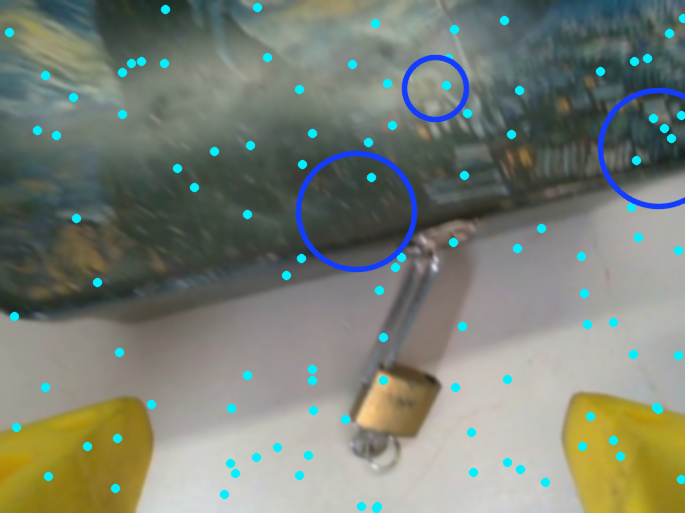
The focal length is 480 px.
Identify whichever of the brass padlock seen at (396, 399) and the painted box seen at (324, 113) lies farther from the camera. the brass padlock
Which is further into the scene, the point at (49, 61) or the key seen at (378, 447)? the key seen at (378, 447)
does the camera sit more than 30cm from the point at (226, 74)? no
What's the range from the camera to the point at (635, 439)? ~7.2cm
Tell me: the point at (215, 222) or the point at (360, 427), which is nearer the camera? the point at (215, 222)
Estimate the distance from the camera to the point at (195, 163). ~12.5cm
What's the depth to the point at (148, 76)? ~12.7cm
